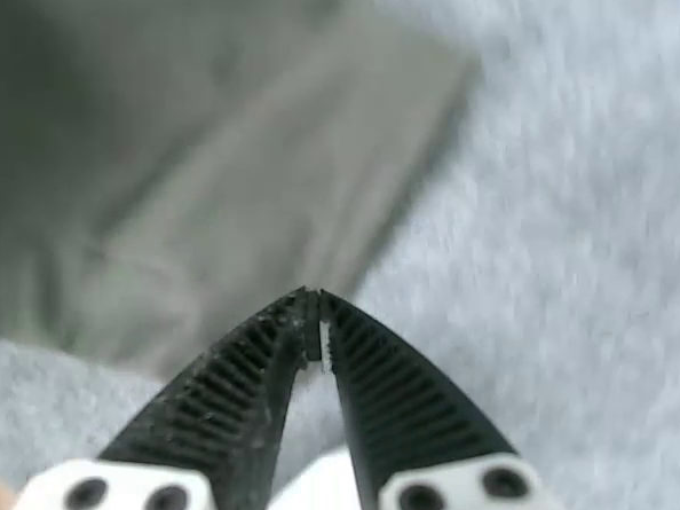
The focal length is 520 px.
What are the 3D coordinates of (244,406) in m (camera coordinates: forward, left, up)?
(0.095, 0.018, -0.028)

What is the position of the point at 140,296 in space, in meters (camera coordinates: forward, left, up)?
(0.209, 0.081, -0.017)

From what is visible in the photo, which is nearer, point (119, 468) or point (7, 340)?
point (119, 468)

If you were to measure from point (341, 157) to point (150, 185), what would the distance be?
0.232ft

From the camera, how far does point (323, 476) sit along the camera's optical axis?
244 millimetres

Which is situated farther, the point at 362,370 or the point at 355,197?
the point at 355,197

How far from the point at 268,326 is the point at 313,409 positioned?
0.129m

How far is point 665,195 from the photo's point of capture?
0.641ft

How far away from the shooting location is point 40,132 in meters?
0.180

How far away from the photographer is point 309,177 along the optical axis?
0.188 m

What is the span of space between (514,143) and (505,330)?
0.079 metres

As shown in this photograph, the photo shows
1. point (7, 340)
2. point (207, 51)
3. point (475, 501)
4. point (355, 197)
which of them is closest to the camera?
point (475, 501)

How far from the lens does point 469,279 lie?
0.207m

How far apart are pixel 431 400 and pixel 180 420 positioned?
4.5cm

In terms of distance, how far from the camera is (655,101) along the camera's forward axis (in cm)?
18.0

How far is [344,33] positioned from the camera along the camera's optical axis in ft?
0.552

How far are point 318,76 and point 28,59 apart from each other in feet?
0.316

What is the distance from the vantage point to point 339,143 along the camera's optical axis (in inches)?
7.22

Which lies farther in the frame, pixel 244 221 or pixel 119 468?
pixel 244 221

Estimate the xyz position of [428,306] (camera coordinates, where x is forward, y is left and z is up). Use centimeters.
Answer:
(21.3, -3.6, -2.1)

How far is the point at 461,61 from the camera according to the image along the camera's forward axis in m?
0.172

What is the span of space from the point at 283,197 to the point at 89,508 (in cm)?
13.1

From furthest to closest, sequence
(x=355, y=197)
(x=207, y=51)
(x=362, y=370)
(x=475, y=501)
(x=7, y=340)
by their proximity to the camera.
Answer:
(x=7, y=340), (x=355, y=197), (x=207, y=51), (x=362, y=370), (x=475, y=501)
